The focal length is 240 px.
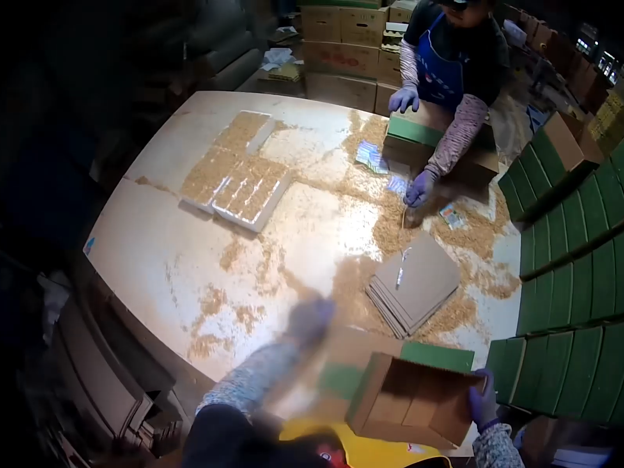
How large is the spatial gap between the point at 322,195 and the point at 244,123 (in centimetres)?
48.6

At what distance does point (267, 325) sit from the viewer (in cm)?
67.4

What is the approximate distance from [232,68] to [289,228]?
2.044m

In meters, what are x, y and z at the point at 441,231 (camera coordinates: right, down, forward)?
(0.436, -0.007, 0.723)

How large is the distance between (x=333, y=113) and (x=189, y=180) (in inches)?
27.25

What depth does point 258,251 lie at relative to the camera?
0.760m

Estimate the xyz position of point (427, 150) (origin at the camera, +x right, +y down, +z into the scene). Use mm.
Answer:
(450, -327, 818)

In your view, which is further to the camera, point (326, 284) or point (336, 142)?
point (336, 142)

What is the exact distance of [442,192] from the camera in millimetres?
770

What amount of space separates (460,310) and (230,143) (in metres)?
1.030

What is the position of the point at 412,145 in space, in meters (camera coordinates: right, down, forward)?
(0.387, -0.342, 0.829)

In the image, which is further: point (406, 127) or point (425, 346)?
point (406, 127)

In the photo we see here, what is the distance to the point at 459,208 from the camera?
74.7 cm

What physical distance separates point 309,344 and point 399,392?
0.280 meters

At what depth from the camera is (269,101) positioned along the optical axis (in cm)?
108.5

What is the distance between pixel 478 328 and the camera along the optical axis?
0.585m

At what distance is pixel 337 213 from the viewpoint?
30.98 inches

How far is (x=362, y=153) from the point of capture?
0.859 m

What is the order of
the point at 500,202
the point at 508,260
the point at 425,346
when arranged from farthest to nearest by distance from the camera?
the point at 500,202 → the point at 508,260 → the point at 425,346

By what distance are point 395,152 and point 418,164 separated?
9.7 cm

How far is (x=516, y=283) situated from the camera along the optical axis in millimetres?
614

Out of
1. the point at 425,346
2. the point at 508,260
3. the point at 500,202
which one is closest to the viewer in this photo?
the point at 425,346
